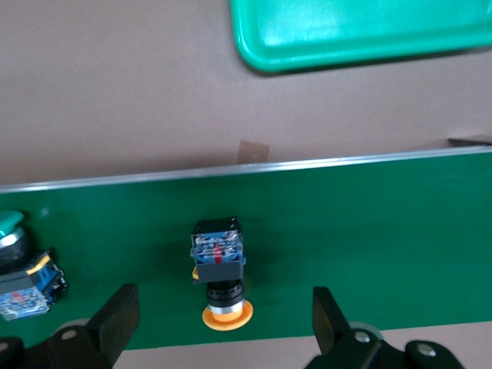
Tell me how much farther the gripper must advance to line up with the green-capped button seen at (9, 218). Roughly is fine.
5 centimetres
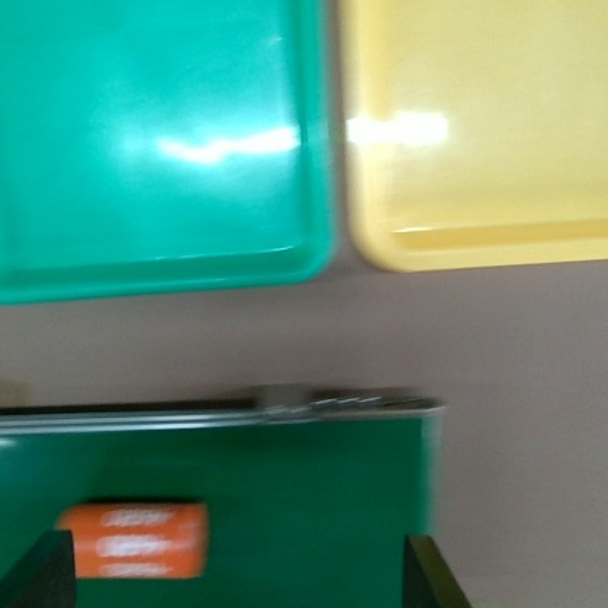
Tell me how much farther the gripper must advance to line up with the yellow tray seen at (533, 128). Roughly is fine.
23 centimetres
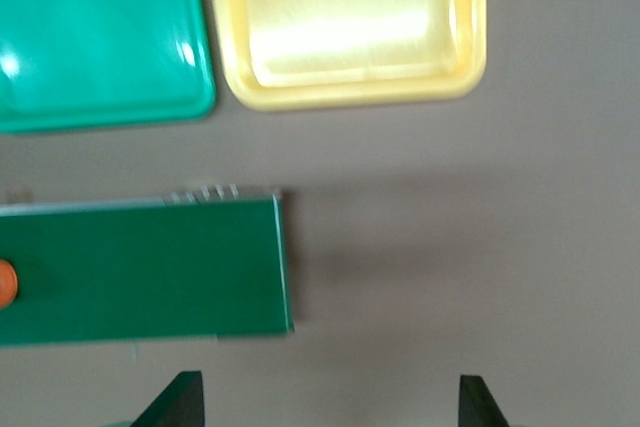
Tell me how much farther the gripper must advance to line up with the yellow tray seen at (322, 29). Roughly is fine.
32 centimetres
